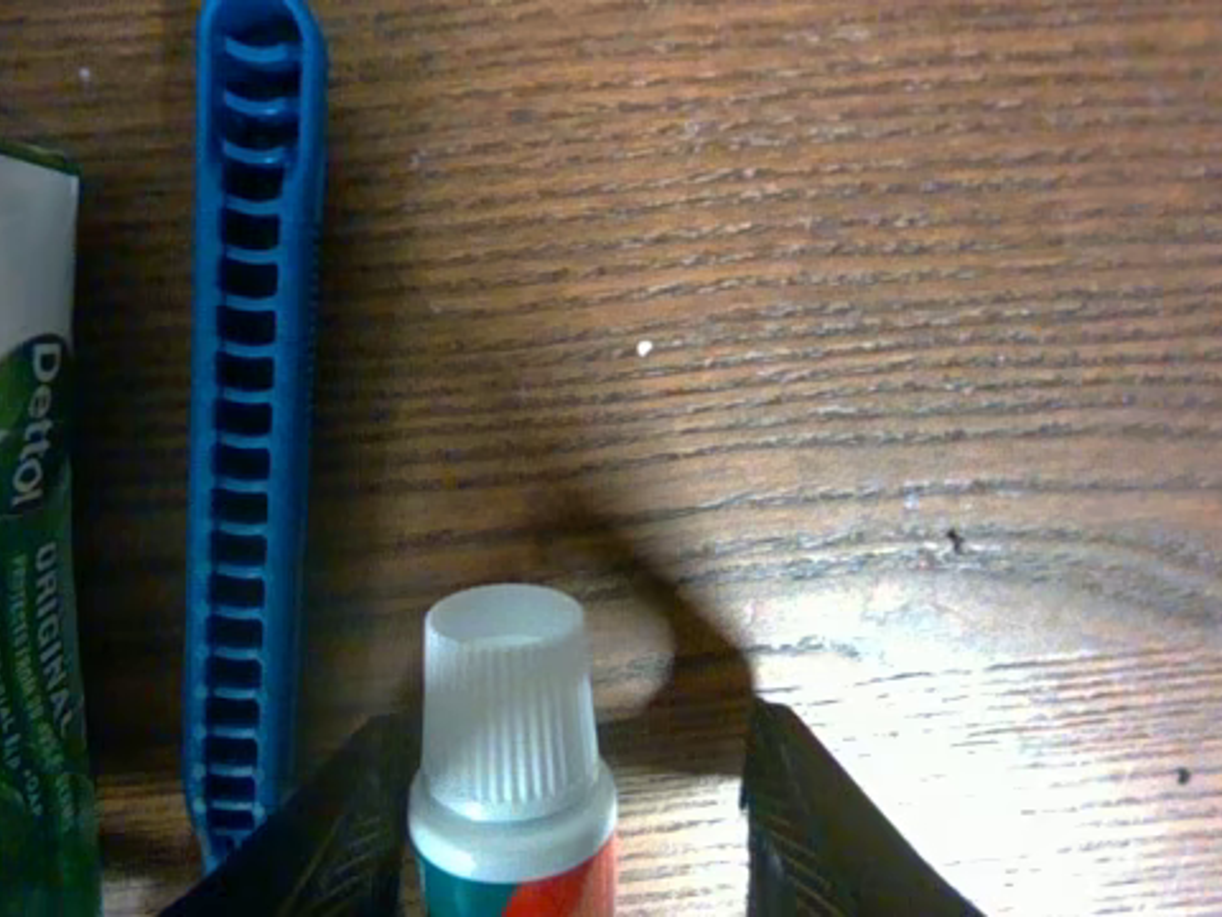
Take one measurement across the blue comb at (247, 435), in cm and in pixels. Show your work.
Real size ≈ 1.1 cm
Opposite edges: (191, 435), (308, 437)
Size in pixels = √((308 - 191)² + (437 - 435)²) = 117 px
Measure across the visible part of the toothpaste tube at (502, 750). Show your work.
Real size ≈ 1.8 cm
Opposite edges: (421, 750), (596, 750)
Size in pixels = 596 - 421 = 175 px
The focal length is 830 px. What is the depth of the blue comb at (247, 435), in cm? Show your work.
Distance from the camera = focal length × real size / size in pixels = 830 × 1.1 / 117 = 7.8 cm
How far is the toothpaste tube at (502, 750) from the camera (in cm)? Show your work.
Distance from the camera = focal length × real size / size in pixels = 830 × 1.8 / 175 = 8.5 cm
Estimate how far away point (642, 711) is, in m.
0.098
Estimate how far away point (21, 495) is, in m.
0.074
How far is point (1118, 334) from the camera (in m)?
0.093
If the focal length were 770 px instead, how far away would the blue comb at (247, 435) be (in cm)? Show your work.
Distance from the camera = focal length × real size / size in pixels = 770 × 1.1 / 117 = 7.2 cm
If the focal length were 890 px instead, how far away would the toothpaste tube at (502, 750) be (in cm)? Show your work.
Distance from the camera = focal length × real size / size in pixels = 890 × 1.8 / 175 = 9.2 cm
